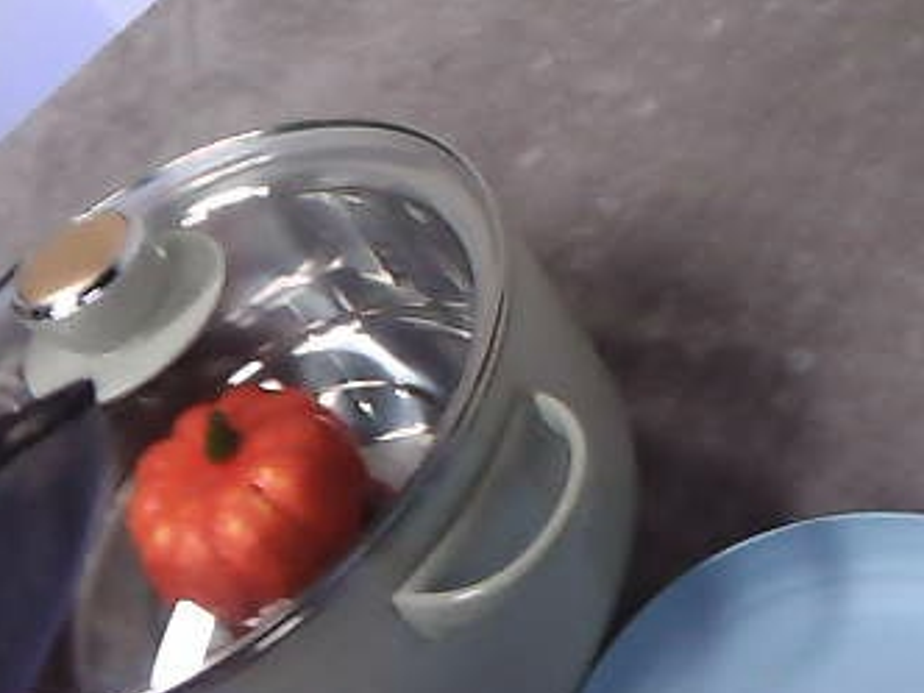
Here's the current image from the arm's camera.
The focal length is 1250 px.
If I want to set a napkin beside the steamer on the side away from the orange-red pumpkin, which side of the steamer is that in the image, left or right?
right

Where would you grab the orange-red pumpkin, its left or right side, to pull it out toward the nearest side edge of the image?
left

